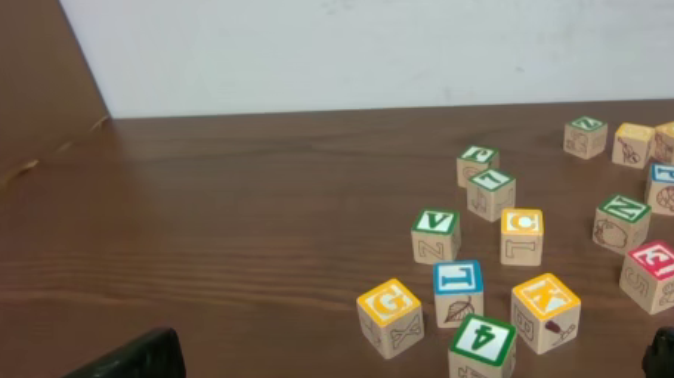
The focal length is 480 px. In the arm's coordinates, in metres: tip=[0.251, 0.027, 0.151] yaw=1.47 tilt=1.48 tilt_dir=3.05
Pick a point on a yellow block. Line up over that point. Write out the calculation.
Yellow block: pixel (546, 296)
Spot straight below the gripper: below the image
Error right in the image ≈ 0.072 m
Error up in the image ≈ 0.147 m
Image right, in the arm's axes = (cos(yaw), sin(yaw)) = (cos(1.47), sin(1.47)) = (0.101, 0.995)
Image up, in the arm's axes = (-sin(yaw), cos(yaw)) = (-0.995, 0.101)
Move = error right × image right + error up × image up = 0.072 × (0.101, 0.995) + 0.147 × (-0.995, 0.101) = (-0.139, 0.086) m
New position = tip + move = (0.251, 0.027) + (-0.139, 0.086) = (0.112, 0.113) m
Distance to move = √((-0.139)² + 0.086²) = 0.163 m
Lined up already (within 0.02 m)? 0.163 ≥ 0.02, so no
